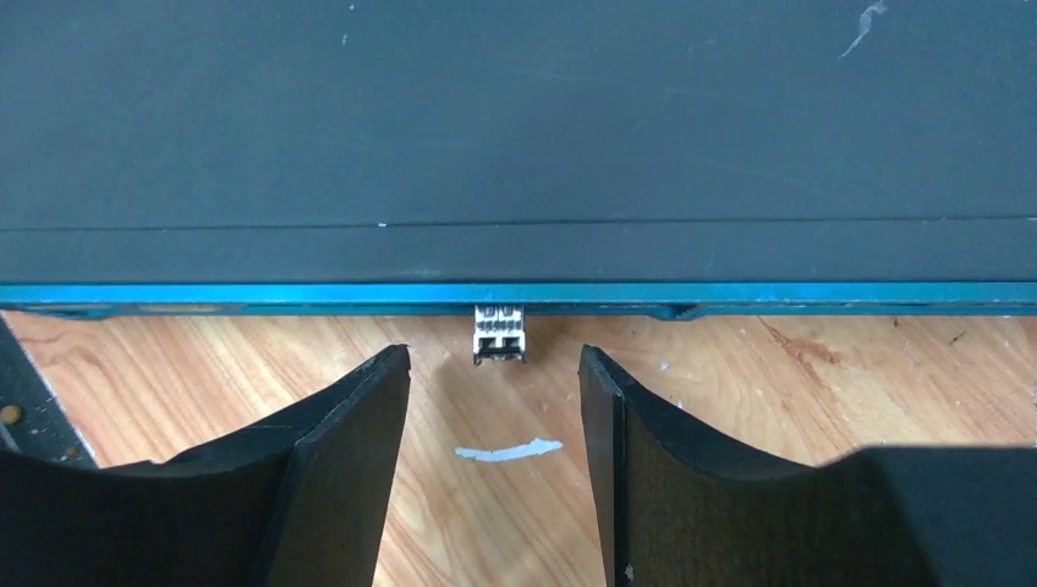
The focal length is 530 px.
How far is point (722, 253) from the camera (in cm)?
13.1
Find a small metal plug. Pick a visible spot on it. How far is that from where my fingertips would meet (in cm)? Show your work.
Where the fingertips would meet: at (492, 359), depth ≈ 14.9 cm
Small metal plug: at (499, 334), depth ≈ 14.0 cm
Ahead = object depth - fingertip depth = 14.0 - 14.9 = -0.9 cm
Right of the fingertips ≈ 0.2 cm
Down from the fingertips ≈ -0.8 cm
Distance = sqrt(ahead^2 + right^2 + down^2) = sqrt((-0.9)^2 + 0.2^2 + (-0.8)^2) = 1.2 cm
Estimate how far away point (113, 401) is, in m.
0.18
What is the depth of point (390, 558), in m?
0.16
